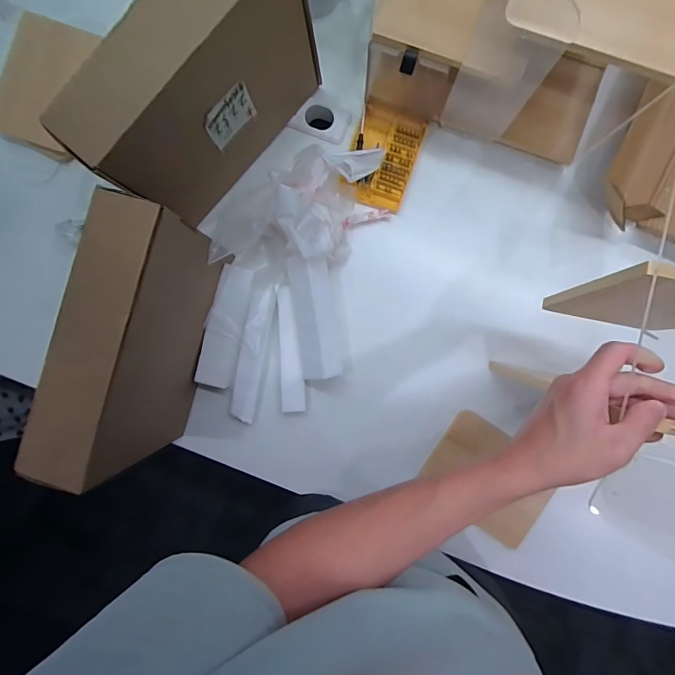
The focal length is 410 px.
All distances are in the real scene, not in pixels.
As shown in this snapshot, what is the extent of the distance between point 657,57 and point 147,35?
1.828 ft

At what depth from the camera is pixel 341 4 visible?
2.191 ft

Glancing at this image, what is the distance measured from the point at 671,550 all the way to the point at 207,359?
32.99 inches

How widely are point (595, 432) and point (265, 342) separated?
0.49 m

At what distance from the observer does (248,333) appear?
2.278ft

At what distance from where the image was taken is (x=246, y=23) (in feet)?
1.67

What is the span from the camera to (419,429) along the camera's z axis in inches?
28.05

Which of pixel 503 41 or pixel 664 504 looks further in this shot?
pixel 664 504

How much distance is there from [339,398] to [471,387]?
0.750ft

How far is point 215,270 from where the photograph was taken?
0.65 metres

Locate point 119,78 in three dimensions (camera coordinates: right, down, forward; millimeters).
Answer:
(-247, -294, 468)

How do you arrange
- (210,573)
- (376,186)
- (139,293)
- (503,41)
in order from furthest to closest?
(376,186) → (503,41) → (139,293) → (210,573)

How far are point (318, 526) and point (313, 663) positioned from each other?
3.94 inches

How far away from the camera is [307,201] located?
2.177 ft

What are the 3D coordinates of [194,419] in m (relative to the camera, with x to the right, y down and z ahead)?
(-0.253, 0.145, 0.731)

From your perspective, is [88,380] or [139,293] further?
[88,380]

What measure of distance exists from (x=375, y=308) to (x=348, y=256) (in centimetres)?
9.9

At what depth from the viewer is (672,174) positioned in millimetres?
687

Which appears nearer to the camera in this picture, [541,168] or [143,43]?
[143,43]

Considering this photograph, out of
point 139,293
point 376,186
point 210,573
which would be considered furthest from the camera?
point 376,186

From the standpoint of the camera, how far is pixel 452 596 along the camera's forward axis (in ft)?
1.26

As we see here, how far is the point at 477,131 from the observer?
2.220 feet

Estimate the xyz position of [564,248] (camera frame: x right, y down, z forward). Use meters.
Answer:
(0.377, -0.148, 0.683)
